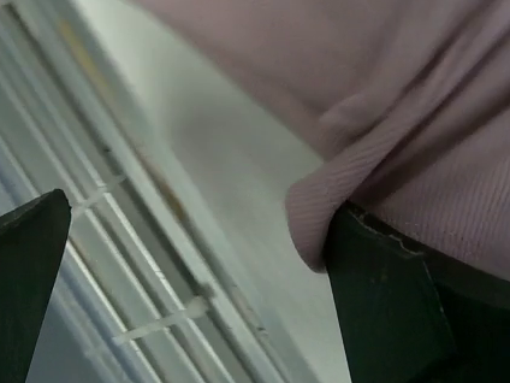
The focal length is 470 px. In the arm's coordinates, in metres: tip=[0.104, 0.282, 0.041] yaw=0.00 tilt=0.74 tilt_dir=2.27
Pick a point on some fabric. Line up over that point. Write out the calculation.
Fabric: at (401, 3)
Spot straight below the gripper: (236, 174)
Offset right in the picture: about 0.050 m
Offset up in the picture: about 0.062 m
Picture right, in the arm's axes = (cos(yaw), sin(yaw)) = (cos(0.00), sin(0.00)) = (1.000, 0.000)
Picture up, in the arm's axes = (-sin(yaw), cos(yaw)) = (0.000, 1.000)
Move = offset right * picture right + offset up * picture up = 0.050 * (1.000, 0.000) + 0.062 * (0.000, 1.000) = (0.050, 0.062) m
Target = tip + move = (0.104, 0.282) + (0.050, 0.062) = (0.154, 0.344) m
Length of the move = sqrt(0.050^2 + 0.062^2) = 0.080 m
Lined up before the move (within 0.02 m)? 0.080 >= 0.02, so no
